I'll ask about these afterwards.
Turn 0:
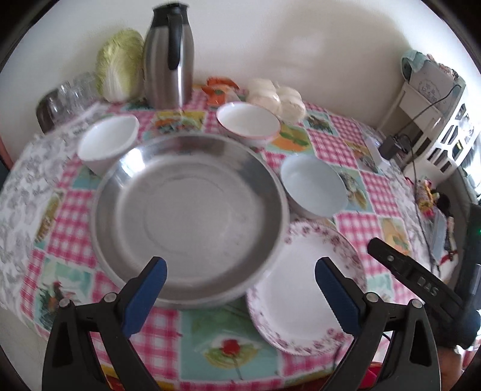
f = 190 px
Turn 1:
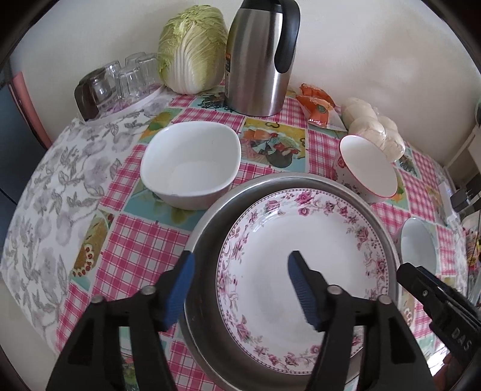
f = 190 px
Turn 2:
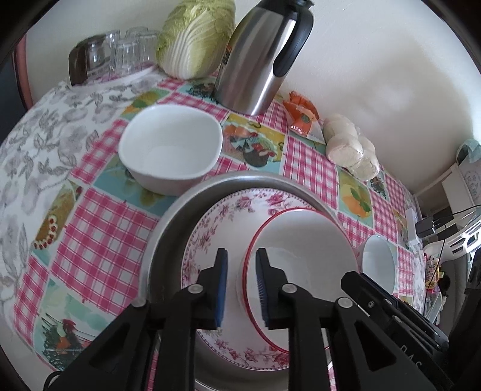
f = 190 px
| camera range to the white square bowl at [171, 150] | 0.23 metres |
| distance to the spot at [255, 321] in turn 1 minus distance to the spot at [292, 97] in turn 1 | -0.25 metres |
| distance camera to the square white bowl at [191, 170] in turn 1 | 0.25 metres |
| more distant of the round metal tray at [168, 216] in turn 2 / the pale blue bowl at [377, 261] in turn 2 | The pale blue bowl |
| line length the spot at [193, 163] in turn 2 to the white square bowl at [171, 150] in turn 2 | 0.04 metres |
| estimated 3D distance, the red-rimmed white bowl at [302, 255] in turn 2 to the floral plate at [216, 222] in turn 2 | 0.09 metres |
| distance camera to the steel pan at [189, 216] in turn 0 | 0.22 metres |
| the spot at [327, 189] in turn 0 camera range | 0.27 metres |
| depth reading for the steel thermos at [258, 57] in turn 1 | 0.23 metres |
